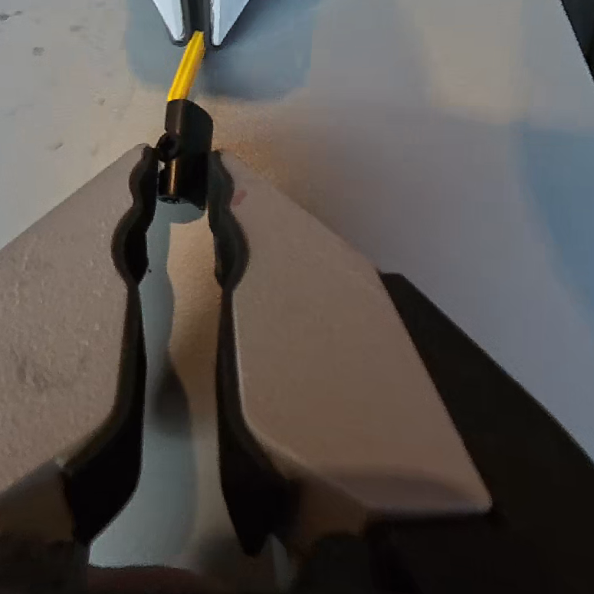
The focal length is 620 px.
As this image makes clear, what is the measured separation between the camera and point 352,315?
0.091 metres

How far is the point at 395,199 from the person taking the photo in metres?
0.157

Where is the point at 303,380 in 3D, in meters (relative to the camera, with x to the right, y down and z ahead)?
(0.000, 0.010, 0.081)

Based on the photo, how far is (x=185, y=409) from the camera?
0.145m

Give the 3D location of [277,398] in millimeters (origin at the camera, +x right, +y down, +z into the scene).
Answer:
(-3, 12, 78)

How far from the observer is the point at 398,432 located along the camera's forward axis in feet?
0.254

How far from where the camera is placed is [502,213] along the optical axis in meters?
0.160

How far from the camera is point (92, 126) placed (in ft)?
0.485

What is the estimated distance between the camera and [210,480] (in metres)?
0.144

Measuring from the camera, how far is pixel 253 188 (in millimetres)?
114

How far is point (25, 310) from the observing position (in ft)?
0.273
